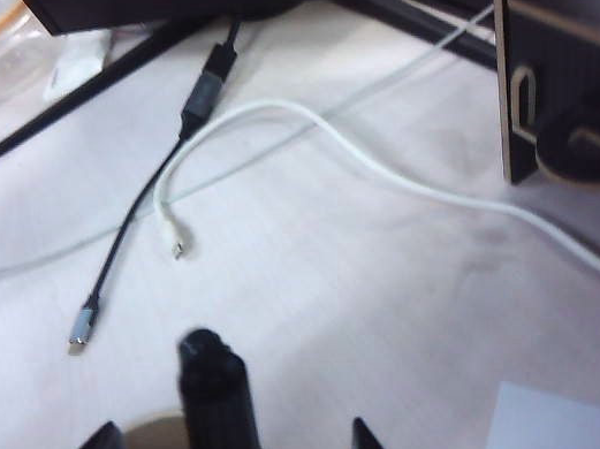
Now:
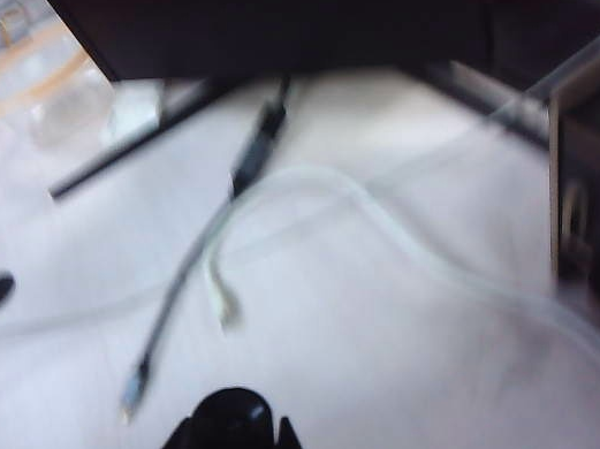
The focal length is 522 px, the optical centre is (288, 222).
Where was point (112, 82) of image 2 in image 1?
[54, 36]
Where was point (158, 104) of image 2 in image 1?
[104, 57]
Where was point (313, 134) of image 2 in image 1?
[265, 74]
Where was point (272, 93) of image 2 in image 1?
[221, 38]
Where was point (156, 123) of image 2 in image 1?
[101, 75]
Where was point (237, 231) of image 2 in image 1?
[190, 170]
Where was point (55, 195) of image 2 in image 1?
out of view
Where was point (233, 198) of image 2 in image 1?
[184, 139]
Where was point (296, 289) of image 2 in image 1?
[252, 218]
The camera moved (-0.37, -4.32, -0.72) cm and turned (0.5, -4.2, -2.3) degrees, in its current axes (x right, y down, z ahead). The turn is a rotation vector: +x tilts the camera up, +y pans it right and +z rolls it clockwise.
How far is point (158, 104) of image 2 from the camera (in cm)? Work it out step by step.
Match in image 1: (104, 57)
Lens distortion: small
Corrected for the turn = (104, 57) rotated by (-0.5, 4.2, 2.3) degrees = (153, 59)
Parallax in y = 59 - 104 = -45 px
Pixels from centre = 59 - 222 = -163 px
Depth = (focal length * move down - pixels from centre * move ahead) / parallax = (522 * (-4.32) - (-163) * (-0.72)) / (-45) = (-2255.04 - 117.36) / (-45) = -2372.4 / (-45) = 52.7 cm
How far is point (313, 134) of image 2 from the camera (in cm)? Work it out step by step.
Match in image 1: (265, 74)
Lens distortion: small
Corrected for the turn = (265, 74) rotated by (-0.5, 4.2, 2.3) degrees = (309, 79)
Parallax in y = 79 - 134 = -55 px
Pixels from centre = 79 - 222 = -143 px
Depth = (focal length * move down - pixels from centre * move ahead) / parallax = (522 * (-4.32) - (-143) * (-0.72)) / (-55) = (-2255.04 - 102.96) / (-55) = -2358 / (-55) = 42.9 cm
